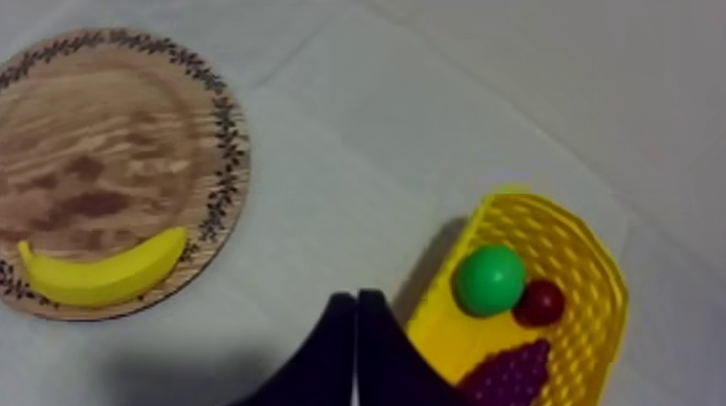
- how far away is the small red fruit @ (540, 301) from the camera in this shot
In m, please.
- About 0.451 metres.
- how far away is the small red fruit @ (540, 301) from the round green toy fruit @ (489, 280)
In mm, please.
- I'd say 65 millimetres.
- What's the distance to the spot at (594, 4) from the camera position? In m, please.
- 0.471 metres or so.
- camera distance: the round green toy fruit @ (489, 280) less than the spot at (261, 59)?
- yes
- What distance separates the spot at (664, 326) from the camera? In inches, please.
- The depth is 21.1 inches.
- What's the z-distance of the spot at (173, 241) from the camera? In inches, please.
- Depth: 14.7 inches.
